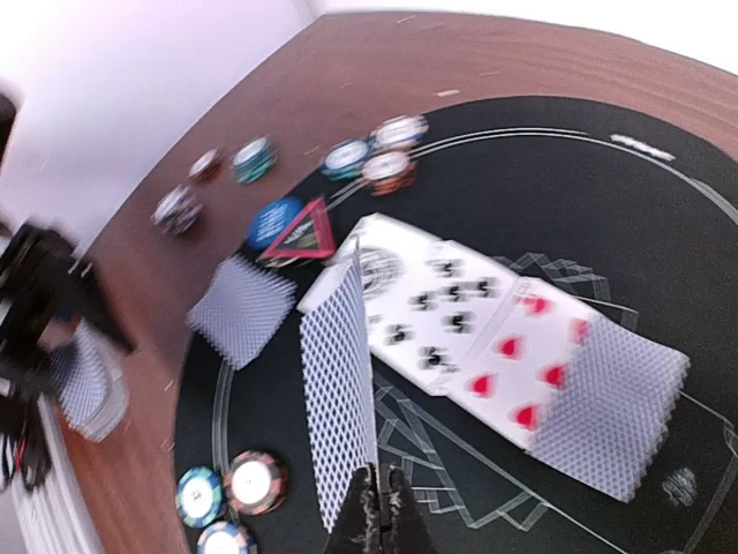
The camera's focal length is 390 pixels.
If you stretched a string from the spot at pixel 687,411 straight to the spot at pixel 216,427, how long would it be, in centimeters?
29.3 cm
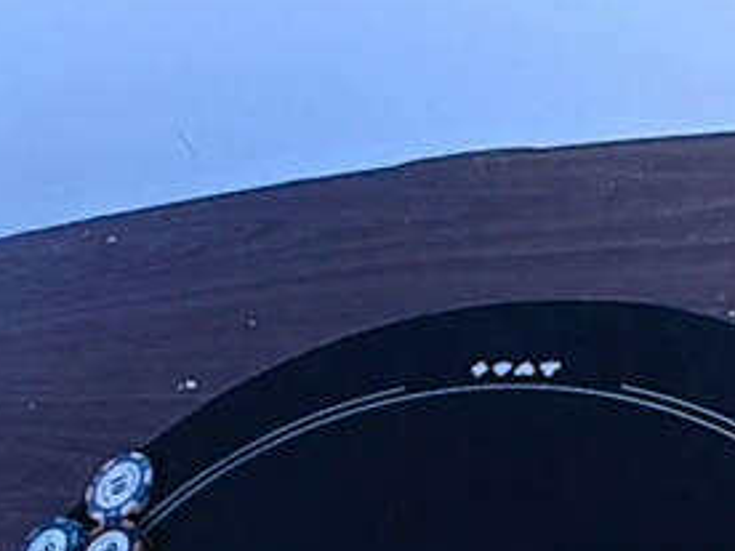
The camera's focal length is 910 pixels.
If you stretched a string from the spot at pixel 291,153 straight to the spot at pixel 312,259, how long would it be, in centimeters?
10.9 cm
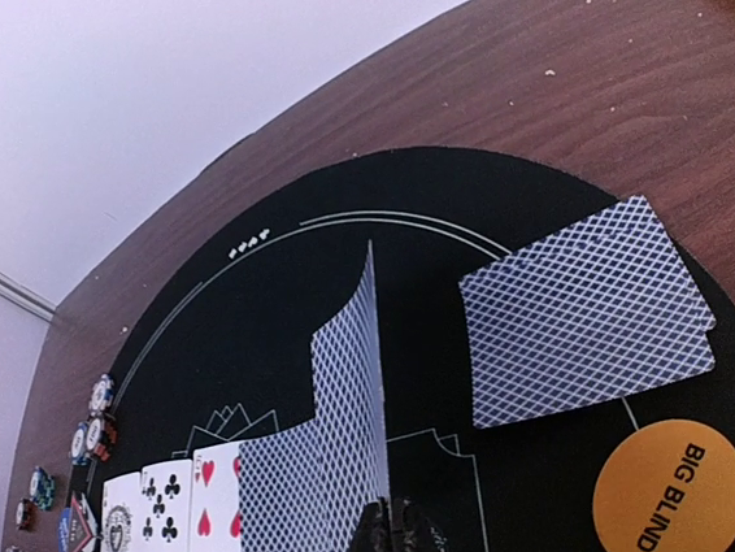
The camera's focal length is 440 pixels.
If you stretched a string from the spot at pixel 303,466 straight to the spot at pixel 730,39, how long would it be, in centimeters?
30.9 cm
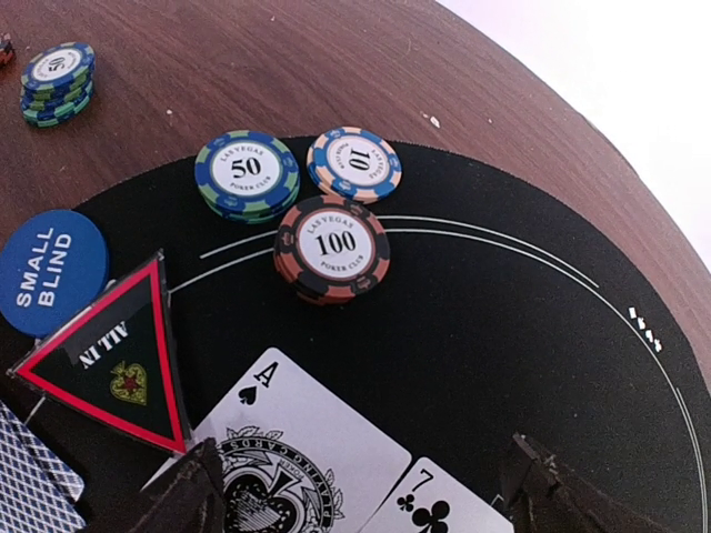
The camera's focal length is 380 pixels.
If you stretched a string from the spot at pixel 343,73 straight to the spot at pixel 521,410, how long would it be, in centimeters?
19.6 cm
